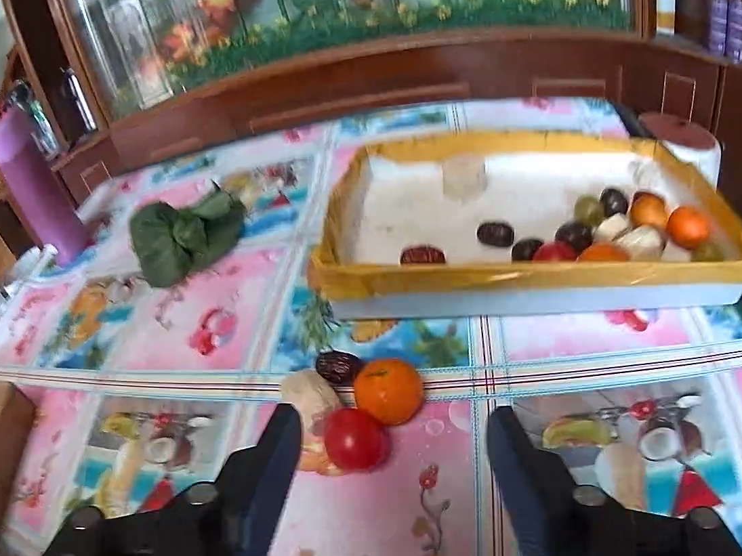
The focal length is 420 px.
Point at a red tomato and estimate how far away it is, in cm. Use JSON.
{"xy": [354, 440], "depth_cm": 18.6}
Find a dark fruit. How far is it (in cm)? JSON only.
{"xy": [490, 232], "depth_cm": 28.5}
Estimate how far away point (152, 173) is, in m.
0.513
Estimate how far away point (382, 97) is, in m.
1.070
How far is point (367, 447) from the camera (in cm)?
18.6
